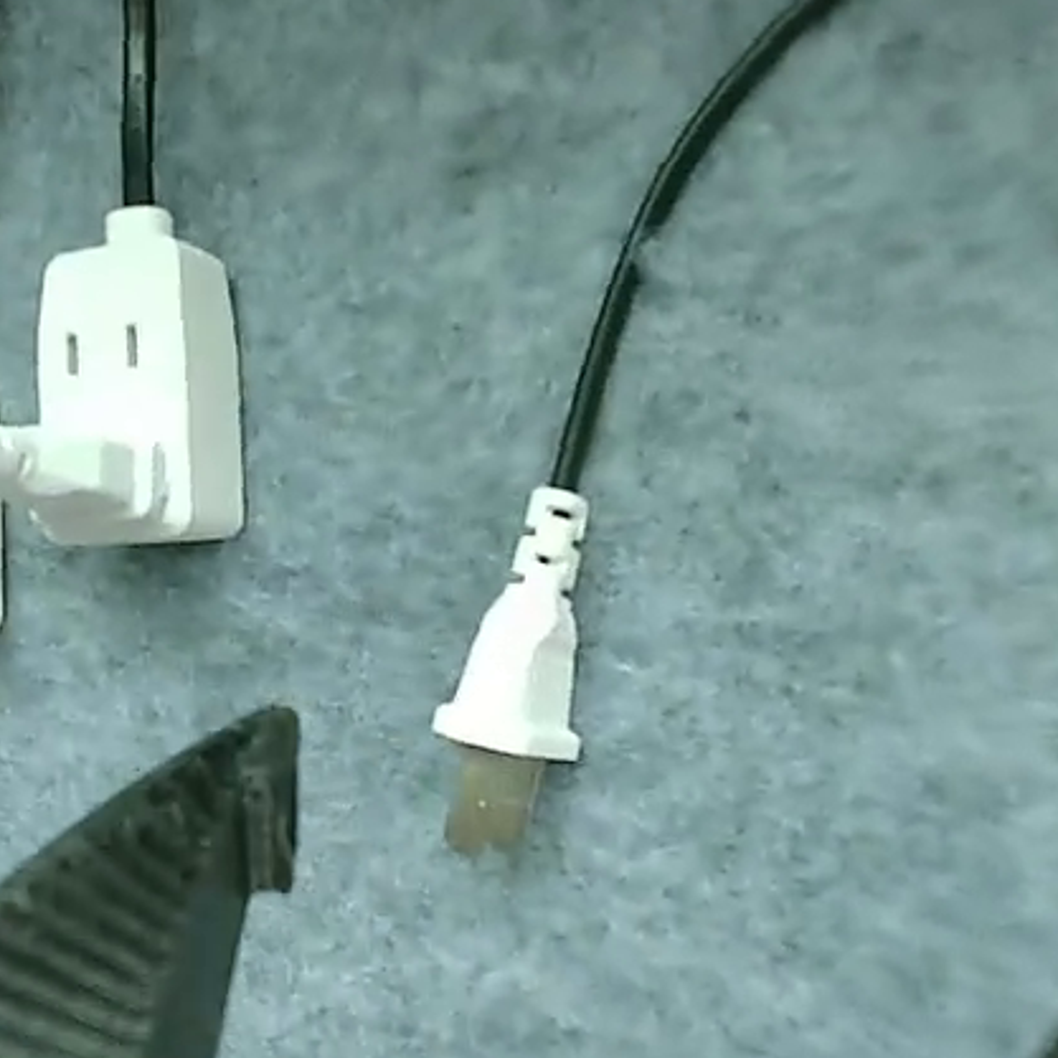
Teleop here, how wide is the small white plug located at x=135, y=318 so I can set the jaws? The small white plug located at x=135, y=318 is roughly 32 mm across.
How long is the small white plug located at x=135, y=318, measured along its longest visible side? The longest side of the small white plug located at x=135, y=318 is approximately 56 mm.
